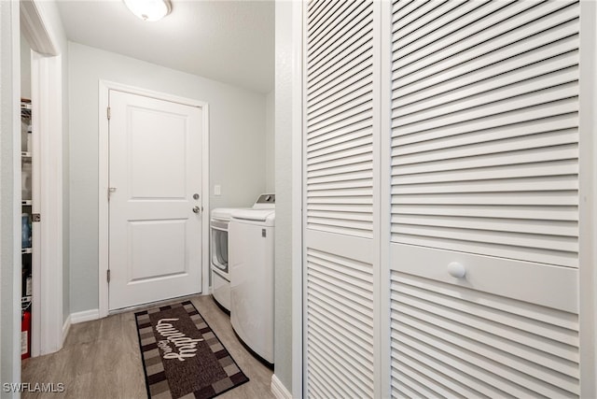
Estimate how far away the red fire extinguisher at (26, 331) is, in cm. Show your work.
Opposite edges: (26, 309), (25, 359)
True size ≈ 30.5 cm
Size in the image = sqrt((26 - 25)^2 + (359 - 309)^2) = 50 px
Focal length ≈ 250 px
Distance = focal length * true size / size in the image = 250 * 30.5 / 50 = 152.5 cm
